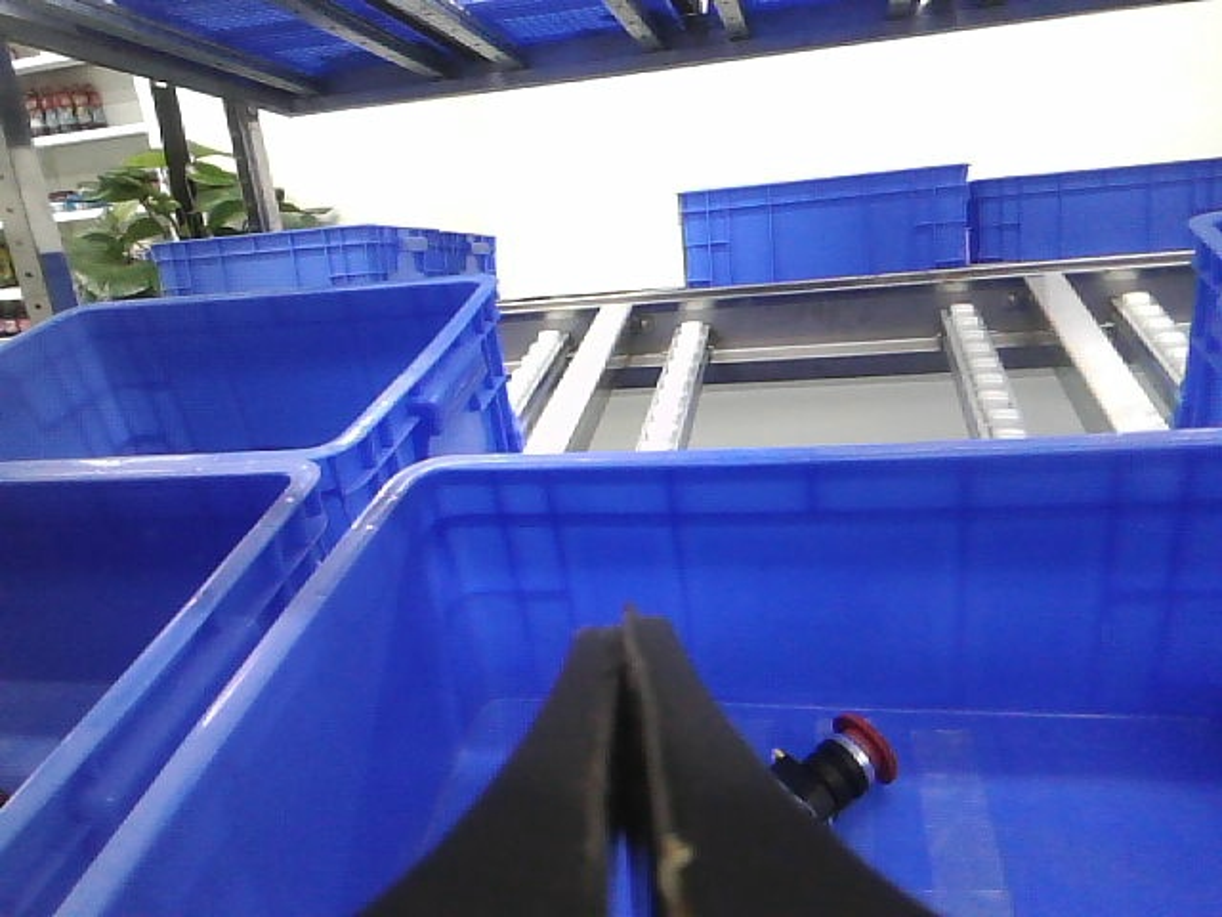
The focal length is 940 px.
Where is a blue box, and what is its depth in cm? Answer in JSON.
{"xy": [884, 220], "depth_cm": 142.1}
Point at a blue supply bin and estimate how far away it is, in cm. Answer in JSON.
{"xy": [1012, 600], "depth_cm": 46.7}
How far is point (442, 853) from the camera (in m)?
0.07
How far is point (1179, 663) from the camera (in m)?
0.47
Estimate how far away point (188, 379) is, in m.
0.89
